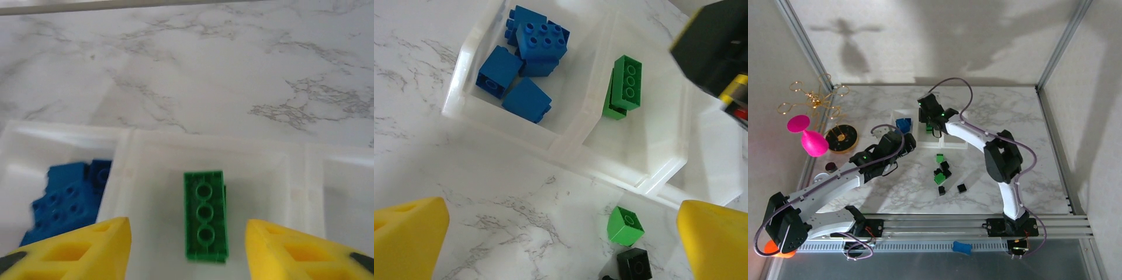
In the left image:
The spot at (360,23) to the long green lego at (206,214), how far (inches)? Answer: 11 in
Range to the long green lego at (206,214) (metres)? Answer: 0.17 m
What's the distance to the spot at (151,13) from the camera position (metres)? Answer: 0.33 m
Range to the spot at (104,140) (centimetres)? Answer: 18 cm
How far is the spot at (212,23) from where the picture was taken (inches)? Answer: 12 in
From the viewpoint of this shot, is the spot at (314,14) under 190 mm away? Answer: Nope
